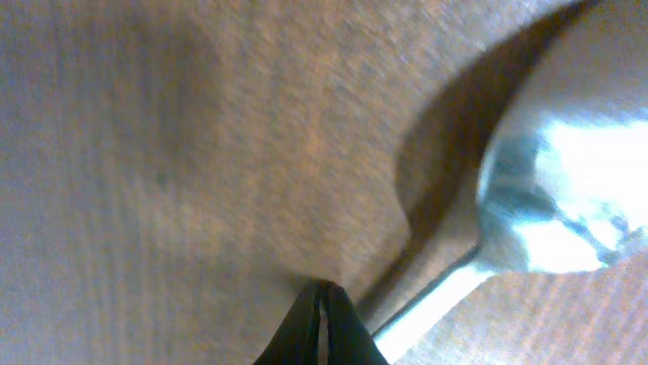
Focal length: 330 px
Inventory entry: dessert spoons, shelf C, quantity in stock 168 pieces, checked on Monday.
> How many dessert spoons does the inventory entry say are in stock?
168 pieces
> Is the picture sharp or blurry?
Blurry
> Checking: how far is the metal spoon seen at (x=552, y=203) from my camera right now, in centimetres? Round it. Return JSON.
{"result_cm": 7}
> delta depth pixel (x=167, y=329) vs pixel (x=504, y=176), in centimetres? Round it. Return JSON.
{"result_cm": 3}
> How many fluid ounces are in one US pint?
There are 16 US fluid ounces in one US pint.
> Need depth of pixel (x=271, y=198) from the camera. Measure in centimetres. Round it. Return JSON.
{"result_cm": 9}
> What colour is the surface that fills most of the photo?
Brown
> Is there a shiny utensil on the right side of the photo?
Yes, a shiny utensil is on the right side.
